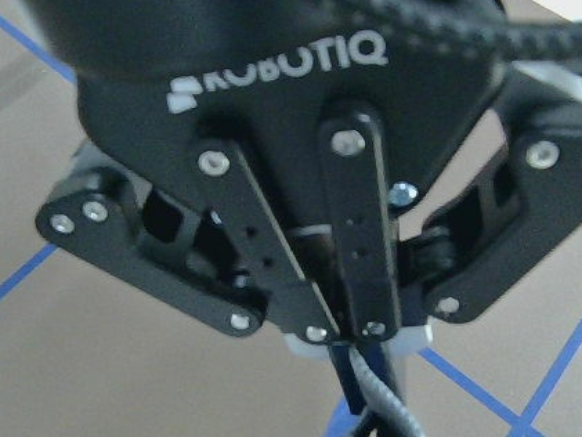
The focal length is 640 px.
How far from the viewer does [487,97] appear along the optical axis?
0.368 feet

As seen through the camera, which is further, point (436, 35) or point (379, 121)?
point (379, 121)

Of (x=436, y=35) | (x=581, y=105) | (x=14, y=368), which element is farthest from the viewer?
(x=14, y=368)

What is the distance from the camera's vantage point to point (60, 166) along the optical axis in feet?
1.991

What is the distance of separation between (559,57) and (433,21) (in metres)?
0.020

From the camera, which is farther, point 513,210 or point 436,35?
point 513,210

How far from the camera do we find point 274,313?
159mm

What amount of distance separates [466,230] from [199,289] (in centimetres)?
6.4

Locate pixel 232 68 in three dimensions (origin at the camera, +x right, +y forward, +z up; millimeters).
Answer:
(-9, 102, 24)

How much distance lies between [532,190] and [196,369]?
43.4 centimetres

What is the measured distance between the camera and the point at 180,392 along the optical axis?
1.673 ft

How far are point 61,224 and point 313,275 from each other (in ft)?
0.185

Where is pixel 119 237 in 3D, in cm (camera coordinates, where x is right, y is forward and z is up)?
(-3.7, 13.8, -0.4)

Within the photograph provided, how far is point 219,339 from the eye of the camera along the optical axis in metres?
0.530

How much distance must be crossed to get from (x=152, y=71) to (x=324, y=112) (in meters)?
0.031

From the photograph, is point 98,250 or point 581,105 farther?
point 98,250

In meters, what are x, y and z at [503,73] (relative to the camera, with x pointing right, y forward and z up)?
(0.037, 0.111, 0.025)

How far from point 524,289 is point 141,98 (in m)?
0.500

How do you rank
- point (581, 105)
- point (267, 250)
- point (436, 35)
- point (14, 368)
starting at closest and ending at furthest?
point (436, 35), point (581, 105), point (267, 250), point (14, 368)

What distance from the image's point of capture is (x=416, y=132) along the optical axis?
0.389 feet

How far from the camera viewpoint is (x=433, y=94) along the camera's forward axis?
112mm

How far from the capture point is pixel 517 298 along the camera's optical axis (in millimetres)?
548

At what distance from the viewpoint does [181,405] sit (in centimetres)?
50.5
